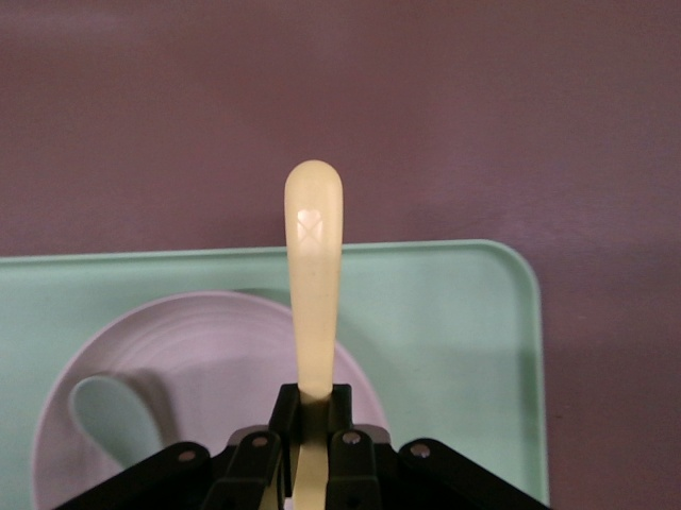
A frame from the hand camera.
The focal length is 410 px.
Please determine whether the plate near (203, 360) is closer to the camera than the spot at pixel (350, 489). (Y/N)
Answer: N
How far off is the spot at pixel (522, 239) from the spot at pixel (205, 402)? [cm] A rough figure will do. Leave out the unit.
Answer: 21
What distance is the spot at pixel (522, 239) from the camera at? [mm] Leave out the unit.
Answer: 250
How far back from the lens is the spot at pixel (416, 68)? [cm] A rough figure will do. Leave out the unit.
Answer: 25
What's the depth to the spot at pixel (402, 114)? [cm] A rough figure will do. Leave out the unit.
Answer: 25
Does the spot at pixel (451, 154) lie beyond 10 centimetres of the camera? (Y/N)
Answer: Y
